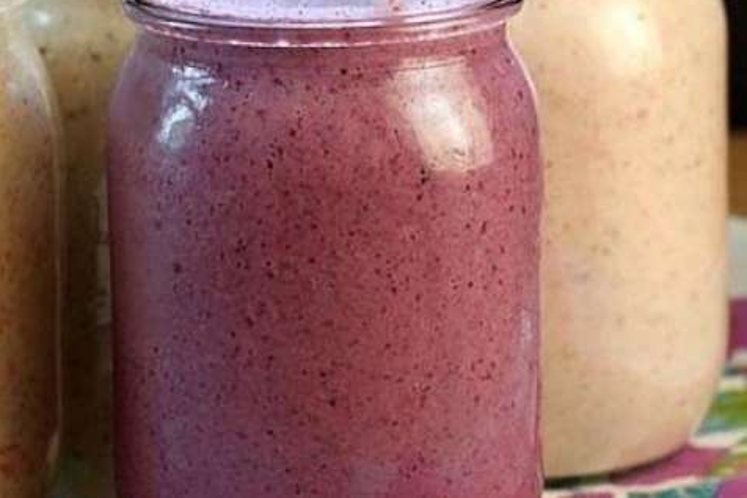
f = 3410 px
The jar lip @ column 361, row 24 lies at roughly 60.8 centimeters from the camera.
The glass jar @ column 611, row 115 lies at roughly 68.9 centimeters from the camera.
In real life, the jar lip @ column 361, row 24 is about 7.0 centimeters long.
